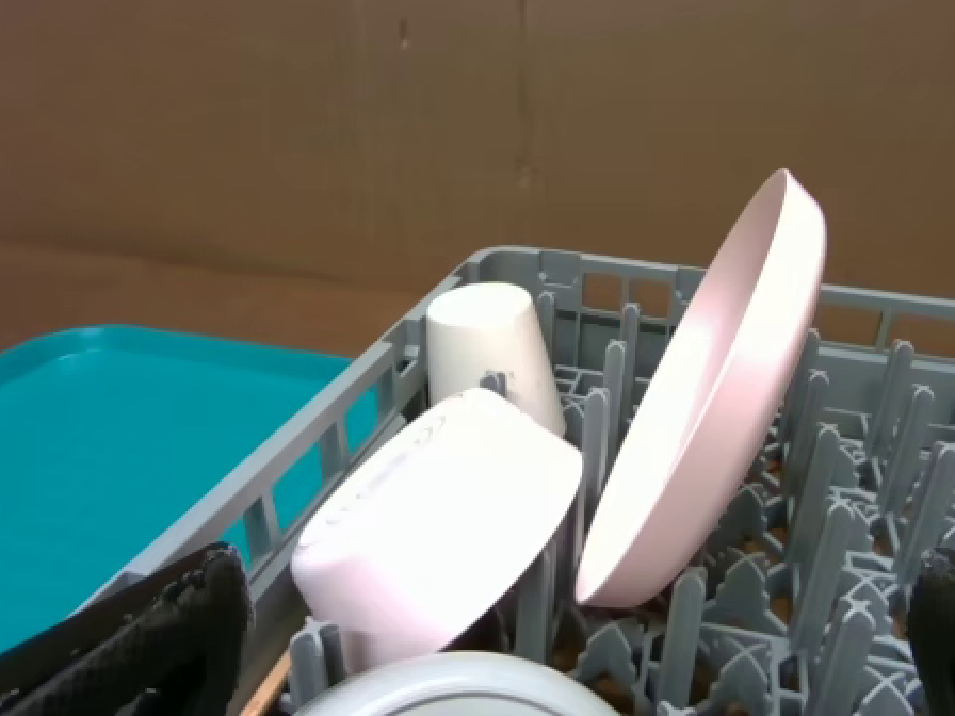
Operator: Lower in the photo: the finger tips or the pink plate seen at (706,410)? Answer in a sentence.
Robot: The finger tips are lower in the photo.
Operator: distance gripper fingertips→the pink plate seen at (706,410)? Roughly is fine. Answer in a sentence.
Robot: The pink plate seen at (706,410) sits 10 cm from the gripper's fingertips.
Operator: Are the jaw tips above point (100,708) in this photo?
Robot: Yes.
